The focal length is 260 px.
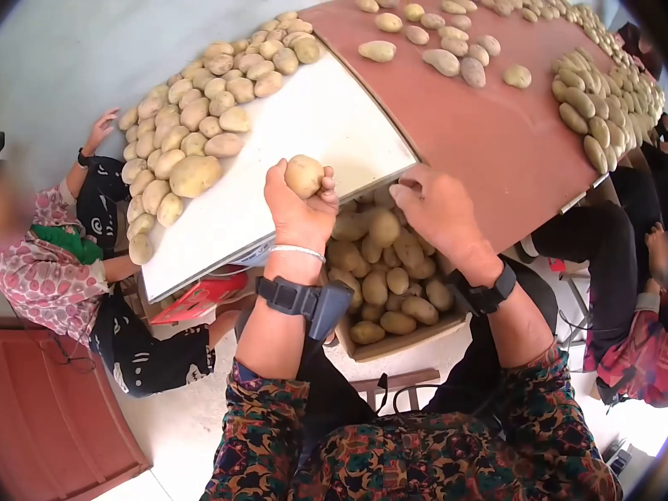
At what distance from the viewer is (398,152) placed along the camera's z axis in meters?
0.389

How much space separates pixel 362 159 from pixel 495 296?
0.289m

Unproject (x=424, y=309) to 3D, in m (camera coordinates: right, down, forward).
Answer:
(0.196, 0.127, 0.521)

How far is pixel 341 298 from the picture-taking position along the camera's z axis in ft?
0.888

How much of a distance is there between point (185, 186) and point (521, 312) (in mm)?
536

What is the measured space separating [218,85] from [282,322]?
1.650ft

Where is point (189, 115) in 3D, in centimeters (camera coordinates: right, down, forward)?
(-30.6, -29.6, 43.4)

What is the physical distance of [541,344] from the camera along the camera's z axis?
206 millimetres

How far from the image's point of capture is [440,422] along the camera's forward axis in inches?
9.79

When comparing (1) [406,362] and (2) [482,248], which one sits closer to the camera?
(2) [482,248]

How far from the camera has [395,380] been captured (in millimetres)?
682

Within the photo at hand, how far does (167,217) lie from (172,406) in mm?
892

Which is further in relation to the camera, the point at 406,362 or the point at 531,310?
the point at 406,362

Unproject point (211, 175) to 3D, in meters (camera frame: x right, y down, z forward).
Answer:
(-0.218, -0.135, 0.408)

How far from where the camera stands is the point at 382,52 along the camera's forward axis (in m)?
0.372

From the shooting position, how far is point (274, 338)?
262 mm

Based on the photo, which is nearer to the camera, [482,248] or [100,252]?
[482,248]

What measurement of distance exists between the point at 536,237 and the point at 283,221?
2.163ft

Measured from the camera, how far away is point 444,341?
27.74 inches

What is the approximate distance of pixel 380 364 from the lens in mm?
720

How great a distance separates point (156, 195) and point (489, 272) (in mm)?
564
